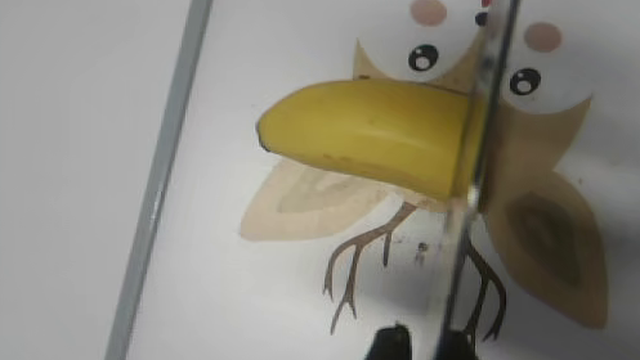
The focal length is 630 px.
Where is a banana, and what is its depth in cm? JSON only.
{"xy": [393, 133], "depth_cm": 20.3}
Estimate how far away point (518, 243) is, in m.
0.231
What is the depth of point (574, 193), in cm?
22.9
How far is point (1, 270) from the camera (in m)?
0.249
